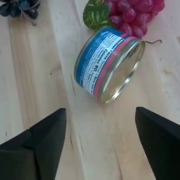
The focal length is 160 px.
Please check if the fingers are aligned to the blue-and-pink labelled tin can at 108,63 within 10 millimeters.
no
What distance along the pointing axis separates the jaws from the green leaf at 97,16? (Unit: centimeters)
14.9
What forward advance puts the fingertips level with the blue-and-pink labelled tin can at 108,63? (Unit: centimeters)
5.7
